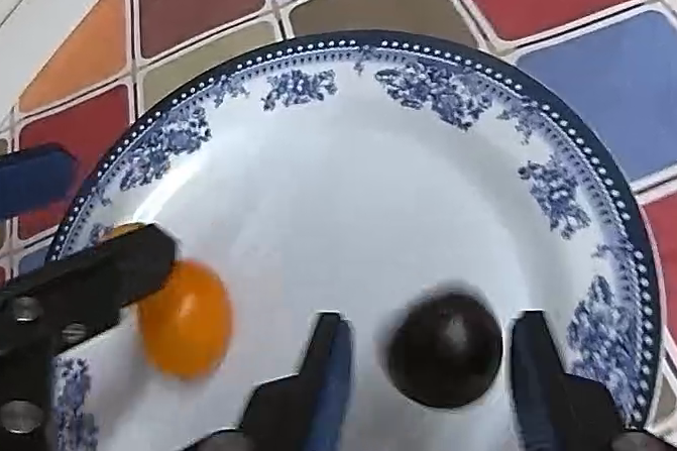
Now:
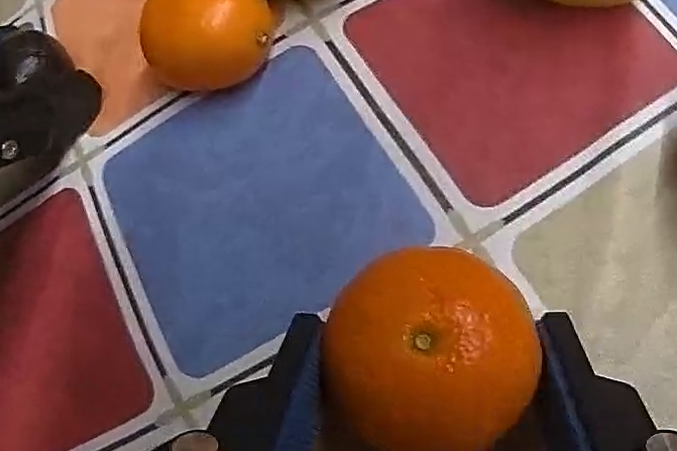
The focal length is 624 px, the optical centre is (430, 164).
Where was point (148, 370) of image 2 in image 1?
out of view
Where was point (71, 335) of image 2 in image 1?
out of view
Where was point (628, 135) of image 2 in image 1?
out of view
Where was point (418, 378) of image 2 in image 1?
out of view
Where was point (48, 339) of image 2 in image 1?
out of view
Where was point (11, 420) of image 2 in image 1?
out of view
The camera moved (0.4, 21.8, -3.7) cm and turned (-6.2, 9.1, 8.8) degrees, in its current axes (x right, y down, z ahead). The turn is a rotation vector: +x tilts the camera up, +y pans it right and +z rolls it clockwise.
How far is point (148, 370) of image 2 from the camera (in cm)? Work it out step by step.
In image 1: out of view, so can't triangulate
Depth by eye: about 13.0 cm
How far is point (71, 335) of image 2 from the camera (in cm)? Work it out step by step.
In image 1: out of view, so can't triangulate
Depth by eye: about 13.4 cm
